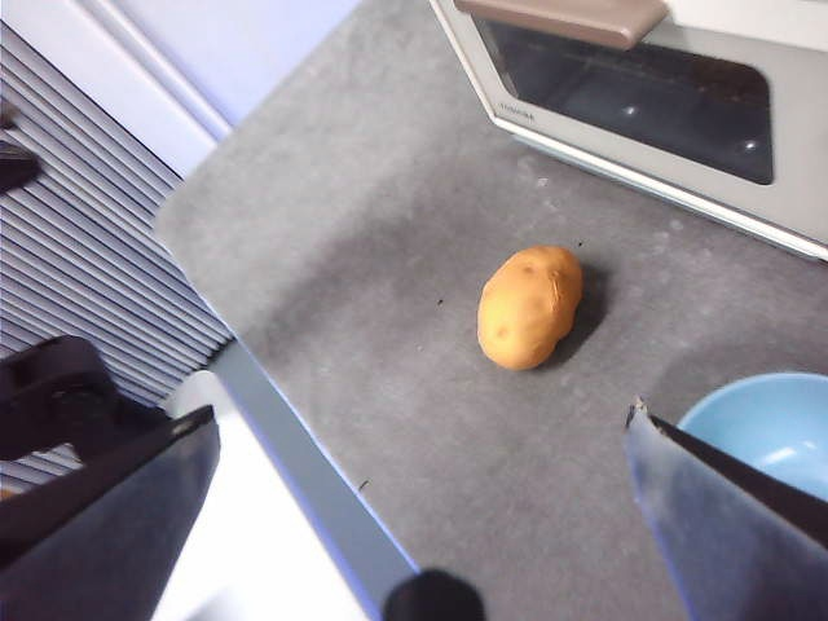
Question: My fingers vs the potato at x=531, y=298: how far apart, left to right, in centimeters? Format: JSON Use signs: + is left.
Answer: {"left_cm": -7.1}

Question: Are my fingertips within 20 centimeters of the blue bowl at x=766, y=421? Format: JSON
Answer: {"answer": false}

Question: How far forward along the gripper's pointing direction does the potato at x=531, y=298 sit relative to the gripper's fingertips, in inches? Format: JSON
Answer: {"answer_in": 9.7}

